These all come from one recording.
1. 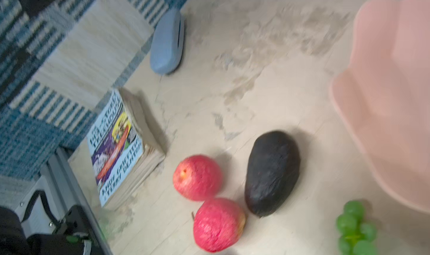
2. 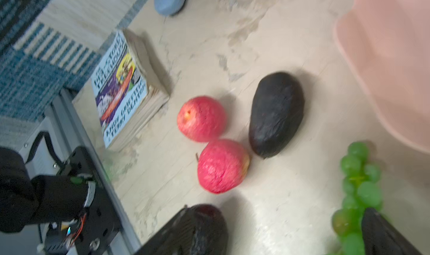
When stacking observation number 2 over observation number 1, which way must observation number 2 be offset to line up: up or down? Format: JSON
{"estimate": "down"}
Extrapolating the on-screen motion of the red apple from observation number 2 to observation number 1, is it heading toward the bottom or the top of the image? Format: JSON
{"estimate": "the bottom"}
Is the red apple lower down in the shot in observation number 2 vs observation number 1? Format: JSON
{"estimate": "no"}
